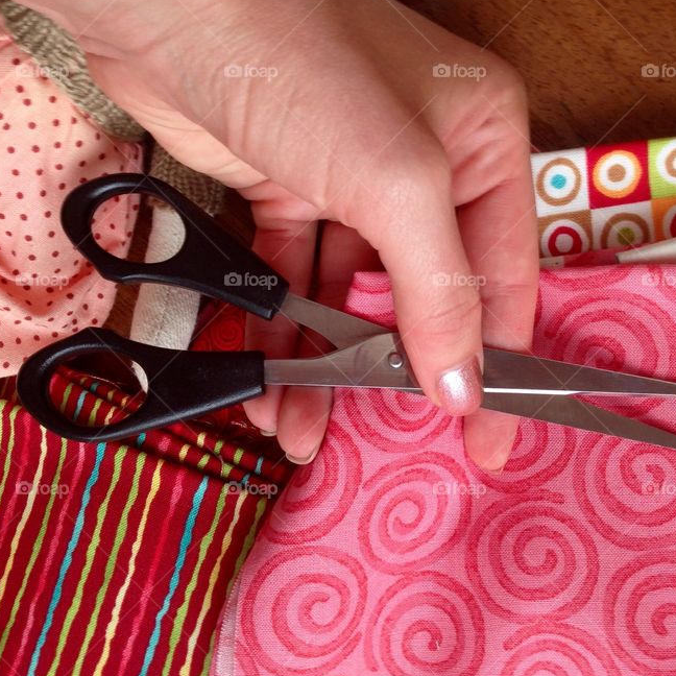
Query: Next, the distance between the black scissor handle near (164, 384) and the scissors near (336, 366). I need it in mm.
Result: Around 42 mm, point to point.
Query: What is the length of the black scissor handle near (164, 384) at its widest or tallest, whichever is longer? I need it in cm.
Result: That's around 6.1 cm.
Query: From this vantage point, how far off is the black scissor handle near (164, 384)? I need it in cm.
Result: 32.2 cm, roughly.
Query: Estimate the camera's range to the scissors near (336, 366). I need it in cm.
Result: Looks like 32.7 cm.
